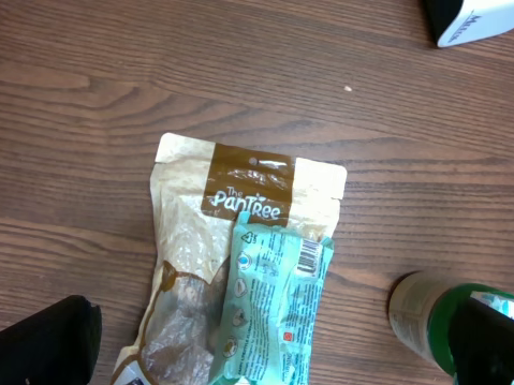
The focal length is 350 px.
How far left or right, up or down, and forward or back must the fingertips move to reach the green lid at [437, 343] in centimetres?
11.2 cm to the right, 11.1 cm down, 8.6 cm forward
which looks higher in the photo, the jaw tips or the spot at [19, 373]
the jaw tips
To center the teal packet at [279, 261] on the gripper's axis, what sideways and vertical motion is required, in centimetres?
1.2 cm to the right, 8.1 cm down
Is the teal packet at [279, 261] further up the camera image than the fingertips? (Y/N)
Y
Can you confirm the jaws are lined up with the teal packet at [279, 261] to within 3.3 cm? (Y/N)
N
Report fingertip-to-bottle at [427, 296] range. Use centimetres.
around 19.4 cm
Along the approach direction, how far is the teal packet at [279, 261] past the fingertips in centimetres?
around 13.2 cm
